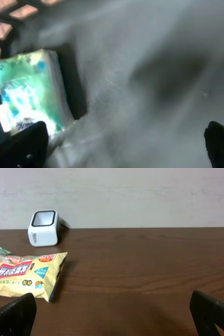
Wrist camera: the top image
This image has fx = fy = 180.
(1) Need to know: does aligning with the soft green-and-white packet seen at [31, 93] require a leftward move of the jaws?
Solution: Yes.
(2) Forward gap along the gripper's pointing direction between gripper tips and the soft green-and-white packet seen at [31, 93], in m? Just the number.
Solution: 0.050
